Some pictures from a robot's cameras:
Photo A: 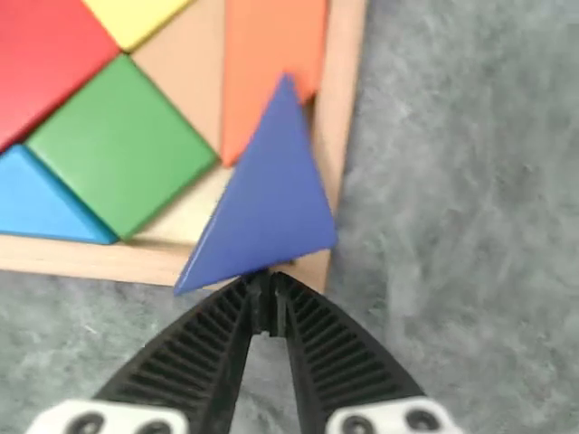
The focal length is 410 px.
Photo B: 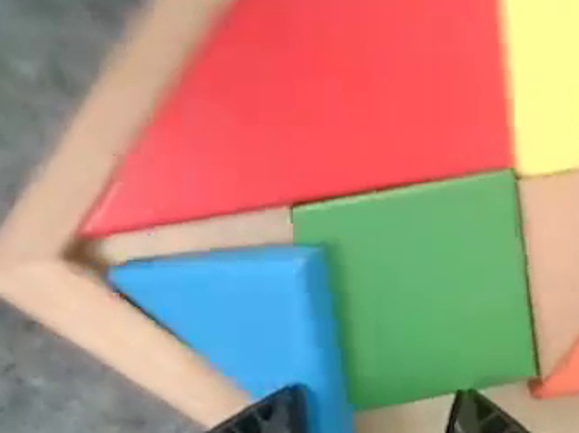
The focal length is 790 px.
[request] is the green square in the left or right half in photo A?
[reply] left
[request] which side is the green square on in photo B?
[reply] right
